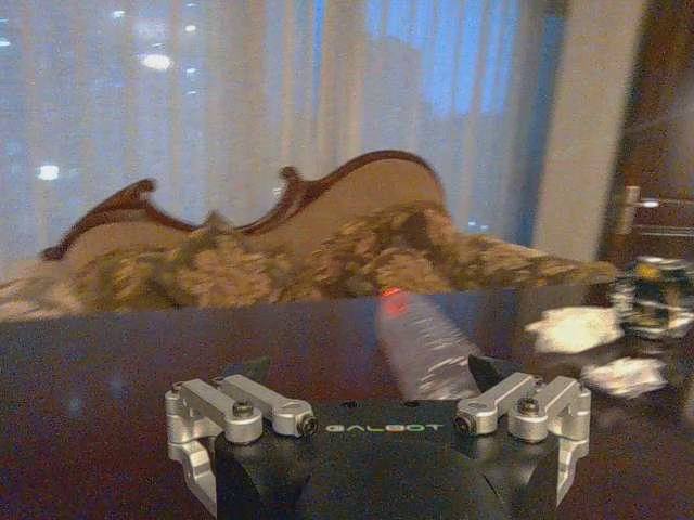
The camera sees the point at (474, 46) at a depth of 278.9 cm.
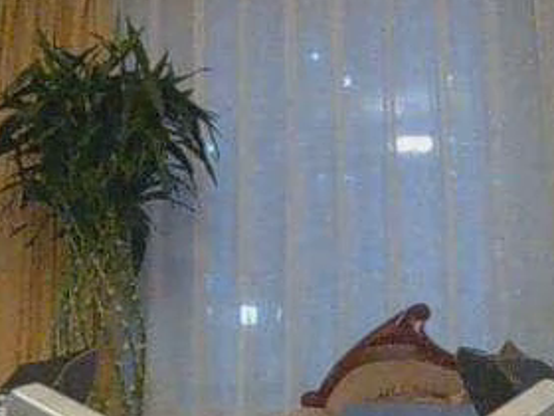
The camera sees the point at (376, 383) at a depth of 230.6 cm.
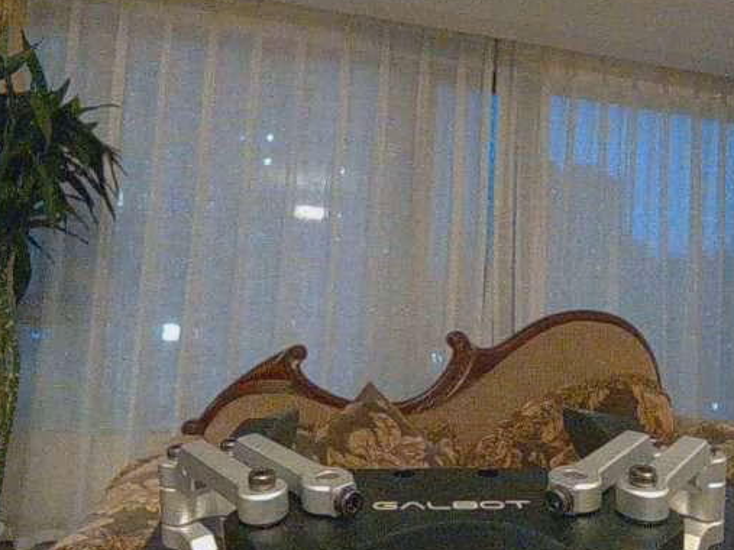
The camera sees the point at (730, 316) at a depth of 285.7 cm.
